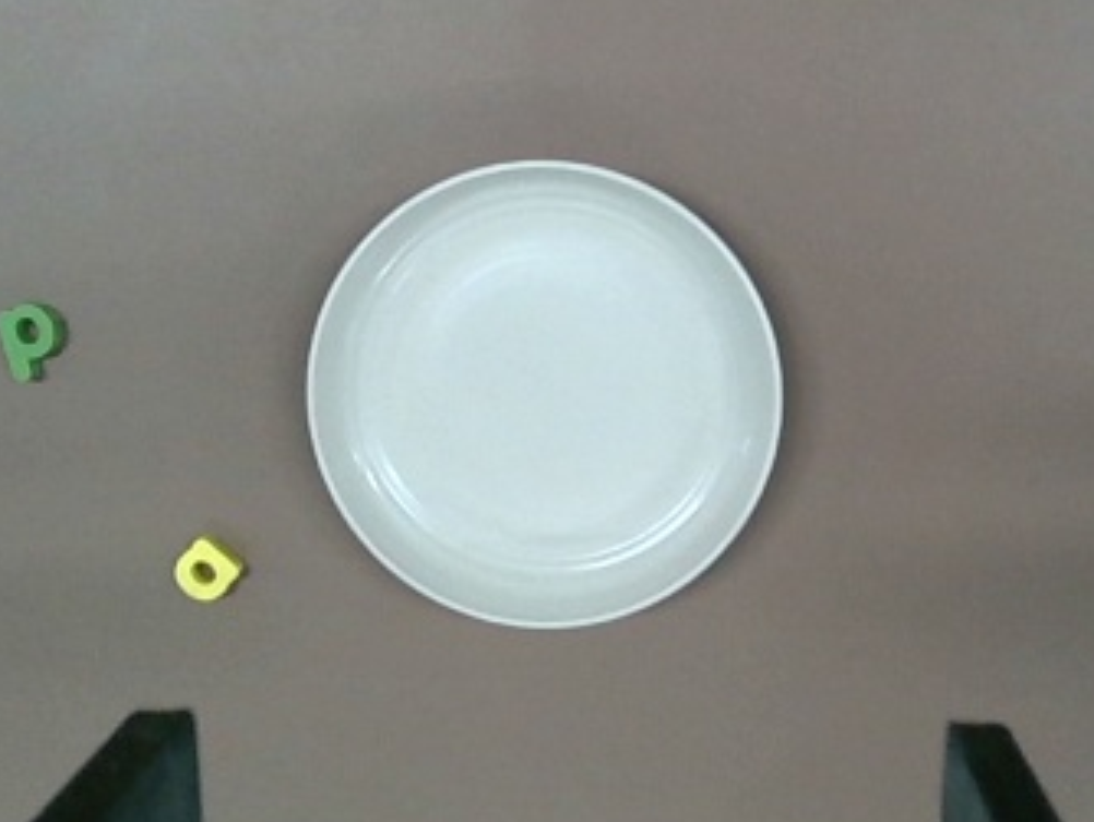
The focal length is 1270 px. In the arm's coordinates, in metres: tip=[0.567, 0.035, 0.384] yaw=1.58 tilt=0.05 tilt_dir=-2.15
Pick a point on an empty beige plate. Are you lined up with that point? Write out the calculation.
Empty beige plate: at (545, 397)
Where the gripper would land: (668, 346)
Gap right in the image ≈ -0.053 m
Gap up in the image ≈ -0.023 m
Image right, in the arm's axes = (cos(yaw), sin(yaw)) = (cos(1.58), sin(1.58)) = (-0.009, 1.000)
Image up, in the arm's axes = (-sin(yaw), cos(yaw)) = (-1.000, -0.009)
Move = gap right × image right + gap up × image up = -0.053 × (-0.009, 1.000) + (-0.023) × (-1.000, -0.009) = (0.023, -0.053) m
Goal = tip + move = (0.567, 0.035) + (0.023, -0.053) = (0.590, -0.018) m
Length of the move = √(0.023² + (-0.053)²) = 0.058 m
Lined up (within 0.02 m)? 0.058 ≥ 0.02, so no
